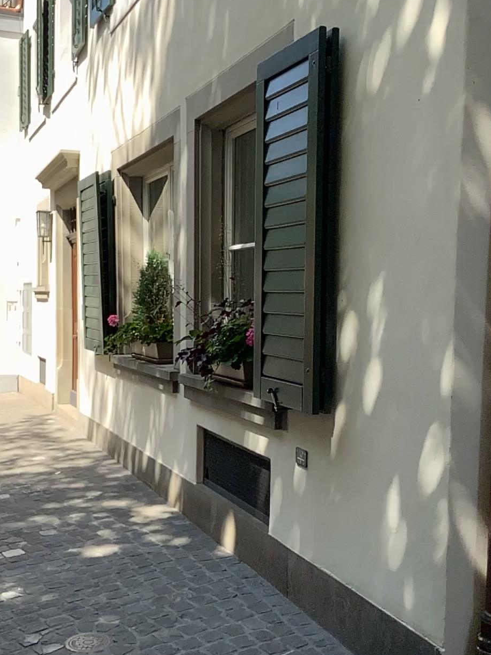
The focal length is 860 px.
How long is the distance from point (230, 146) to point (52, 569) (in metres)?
2.41

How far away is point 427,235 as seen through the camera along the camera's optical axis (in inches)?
114

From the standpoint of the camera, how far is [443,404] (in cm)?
284

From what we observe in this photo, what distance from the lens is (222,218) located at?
4799mm

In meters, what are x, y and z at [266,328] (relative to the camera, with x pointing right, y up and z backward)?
(0.09, 0.00, -3.84)

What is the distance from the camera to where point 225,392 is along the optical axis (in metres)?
4.54

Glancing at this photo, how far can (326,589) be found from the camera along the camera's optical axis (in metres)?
3.49

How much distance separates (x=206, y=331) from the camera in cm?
471

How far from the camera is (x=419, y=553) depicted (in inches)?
116

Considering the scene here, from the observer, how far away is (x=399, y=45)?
119 inches

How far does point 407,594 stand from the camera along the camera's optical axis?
9.81 ft

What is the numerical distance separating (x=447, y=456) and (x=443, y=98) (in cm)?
116

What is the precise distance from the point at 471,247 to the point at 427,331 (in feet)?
1.09

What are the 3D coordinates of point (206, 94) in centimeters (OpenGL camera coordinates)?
(-22, 131, -485)

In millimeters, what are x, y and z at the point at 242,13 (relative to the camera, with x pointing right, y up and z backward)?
(-17, 1591, -4383)

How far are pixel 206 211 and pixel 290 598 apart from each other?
224 cm
